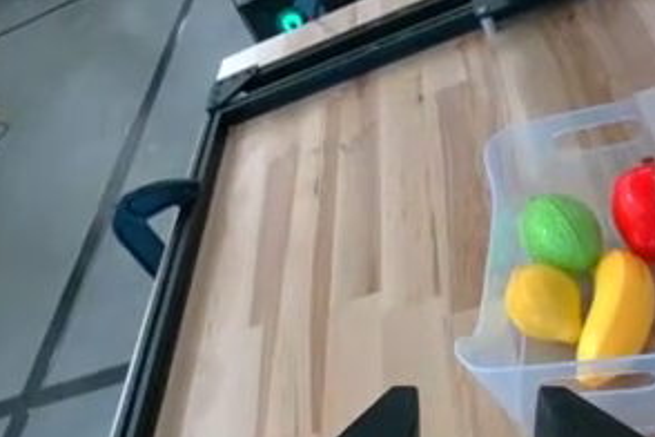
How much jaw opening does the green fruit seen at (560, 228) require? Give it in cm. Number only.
5.2
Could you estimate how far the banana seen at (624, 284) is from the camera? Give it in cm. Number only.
39.9
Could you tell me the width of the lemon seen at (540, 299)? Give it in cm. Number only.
4.2
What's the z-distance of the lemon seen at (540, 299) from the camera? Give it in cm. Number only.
41.0
